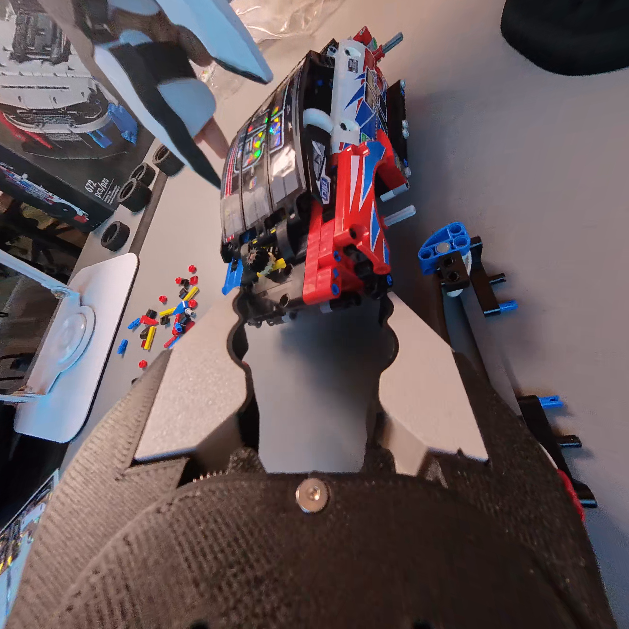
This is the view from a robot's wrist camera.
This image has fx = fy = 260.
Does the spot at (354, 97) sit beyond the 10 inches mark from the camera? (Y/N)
N.

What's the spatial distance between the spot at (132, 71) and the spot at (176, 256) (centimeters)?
16.6

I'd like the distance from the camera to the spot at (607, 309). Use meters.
0.123

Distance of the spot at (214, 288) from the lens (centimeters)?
25.4

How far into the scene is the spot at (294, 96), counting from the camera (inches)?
5.3

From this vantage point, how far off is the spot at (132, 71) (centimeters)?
16.7

